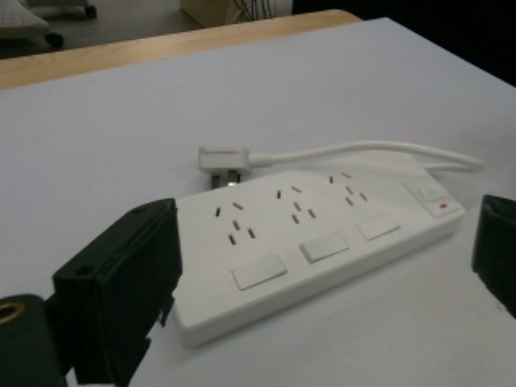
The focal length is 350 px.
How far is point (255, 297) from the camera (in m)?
0.189
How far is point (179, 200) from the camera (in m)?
0.226
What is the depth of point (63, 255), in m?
0.215
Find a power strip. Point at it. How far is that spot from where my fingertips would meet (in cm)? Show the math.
Where the fingertips would meet: pixel (318, 217), depth ≈ 11.4 cm
Power strip: pixel (284, 233), depth ≈ 22.1 cm
Ahead = object depth - fingertip depth = 22.1 - 11.4 = 10.7 cm
Right of the fingertips ≈ -1.2 cm
Down from the fingertips ≈ 1.7 cm
Straight-line distance = √(ahead² + right² + down²) = √(10.7² + (-1.2)² + 1.7²) = 10.9 cm
